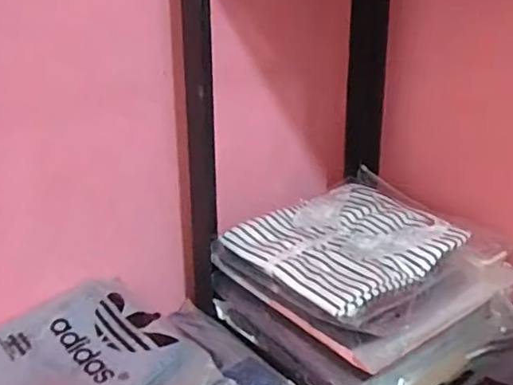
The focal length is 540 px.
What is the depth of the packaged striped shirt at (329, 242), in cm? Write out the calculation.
Edge pixels: (219, 241), (469, 233)
True size ≈ 39.7 cm
Size in the image = √((469 - 219)² + (241 - 233)²) = 250 px
Depth = focal length · true size / size in the image = 540 · 39.7 / 250 = 85.8 cm
